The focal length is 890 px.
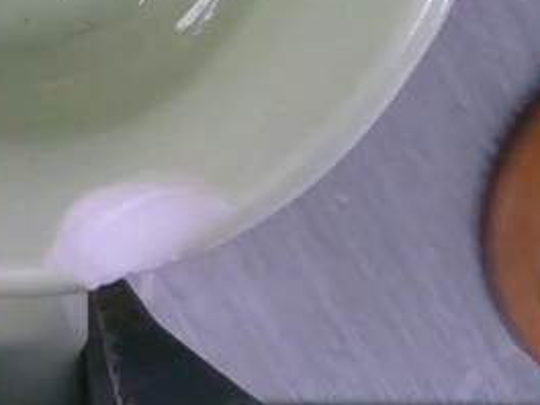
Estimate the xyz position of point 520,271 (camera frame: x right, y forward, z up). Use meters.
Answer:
(0.063, 0.254, -0.017)

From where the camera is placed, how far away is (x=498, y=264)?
0.828ft

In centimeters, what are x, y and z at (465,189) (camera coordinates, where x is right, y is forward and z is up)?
(5.0, 25.6, 0.4)

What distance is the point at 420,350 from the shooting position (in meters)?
0.266

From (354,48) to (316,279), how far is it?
0.563 ft

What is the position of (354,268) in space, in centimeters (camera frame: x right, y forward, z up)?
(2.2, 25.6, -1.8)

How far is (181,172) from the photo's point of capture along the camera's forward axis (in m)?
0.088

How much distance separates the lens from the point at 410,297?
261 millimetres

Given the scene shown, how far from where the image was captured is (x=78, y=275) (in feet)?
0.274

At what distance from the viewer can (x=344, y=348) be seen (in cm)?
26.2

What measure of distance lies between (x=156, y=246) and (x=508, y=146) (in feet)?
0.606

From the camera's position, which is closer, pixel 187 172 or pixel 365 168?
pixel 187 172

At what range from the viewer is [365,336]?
262mm

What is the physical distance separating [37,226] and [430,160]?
0.179 meters

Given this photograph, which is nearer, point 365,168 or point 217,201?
point 217,201

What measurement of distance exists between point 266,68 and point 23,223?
1.26 inches

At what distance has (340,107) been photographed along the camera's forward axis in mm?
83

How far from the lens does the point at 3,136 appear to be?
107 millimetres

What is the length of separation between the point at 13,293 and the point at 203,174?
0.021 metres

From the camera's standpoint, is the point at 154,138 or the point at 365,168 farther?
the point at 365,168

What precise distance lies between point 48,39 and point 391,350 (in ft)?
0.505
